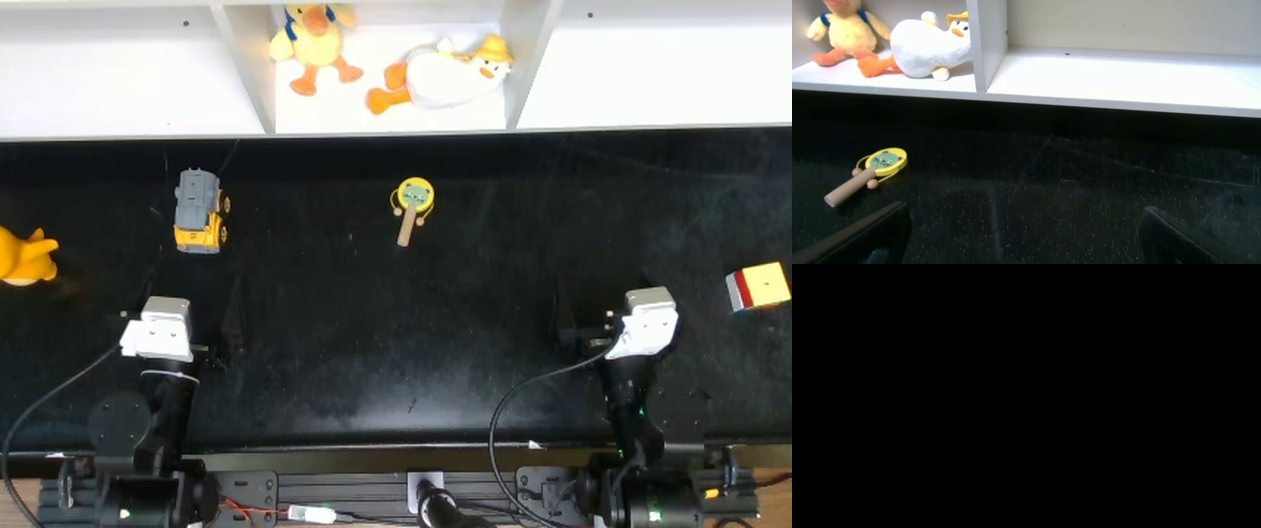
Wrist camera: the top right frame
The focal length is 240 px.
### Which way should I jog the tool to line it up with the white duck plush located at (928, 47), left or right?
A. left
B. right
A. left

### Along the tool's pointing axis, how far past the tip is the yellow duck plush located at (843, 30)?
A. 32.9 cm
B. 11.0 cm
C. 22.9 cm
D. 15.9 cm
A. 32.9 cm

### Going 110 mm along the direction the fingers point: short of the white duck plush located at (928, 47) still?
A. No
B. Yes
B. Yes

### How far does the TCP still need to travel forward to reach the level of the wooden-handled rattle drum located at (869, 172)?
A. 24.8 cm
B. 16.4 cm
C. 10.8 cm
B. 16.4 cm

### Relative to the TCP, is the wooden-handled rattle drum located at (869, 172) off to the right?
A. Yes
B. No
B. No

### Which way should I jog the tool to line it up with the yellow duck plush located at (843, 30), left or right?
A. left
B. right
A. left

